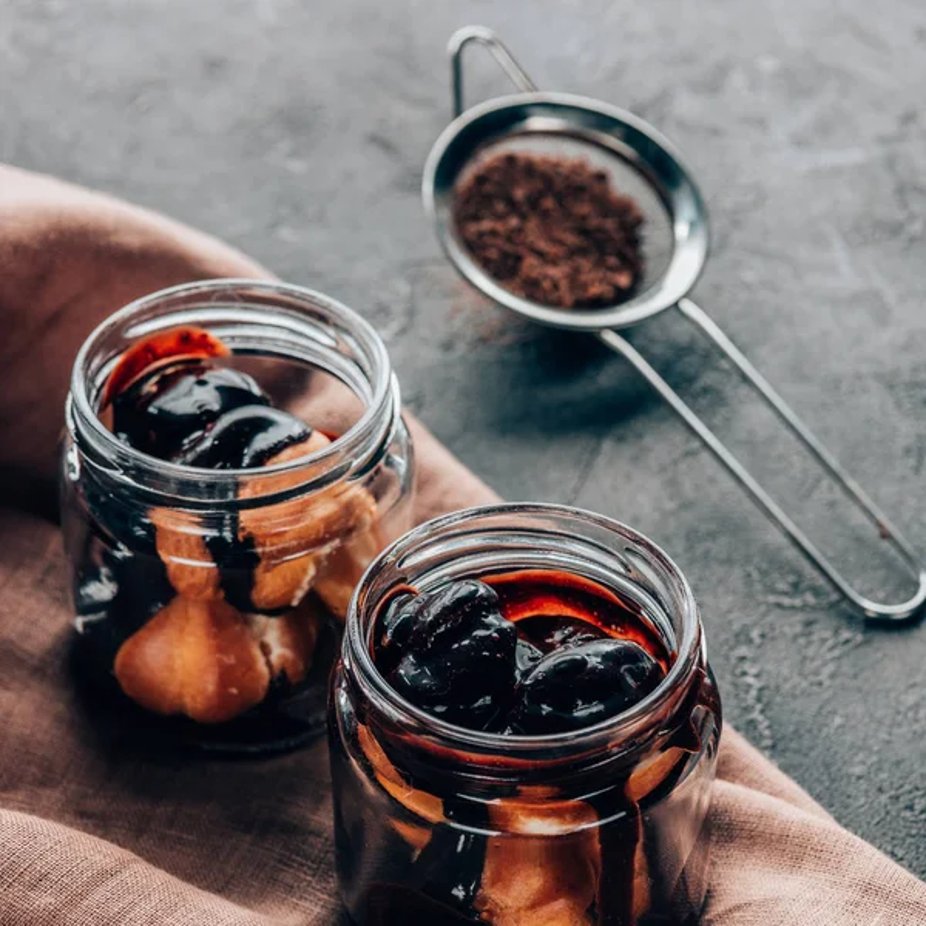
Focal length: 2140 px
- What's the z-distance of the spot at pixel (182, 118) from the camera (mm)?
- Approximately 634 mm.
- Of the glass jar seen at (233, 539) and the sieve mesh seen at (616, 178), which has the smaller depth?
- That's the glass jar.
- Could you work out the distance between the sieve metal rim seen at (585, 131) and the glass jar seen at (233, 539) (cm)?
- Straight line: 24.9 cm.
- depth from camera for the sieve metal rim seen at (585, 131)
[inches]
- The camera is 24.2 in from the sieve metal rim seen at (585, 131).
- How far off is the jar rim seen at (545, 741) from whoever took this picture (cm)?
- Approximately 35.1 cm.
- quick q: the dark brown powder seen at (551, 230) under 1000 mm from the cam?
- yep
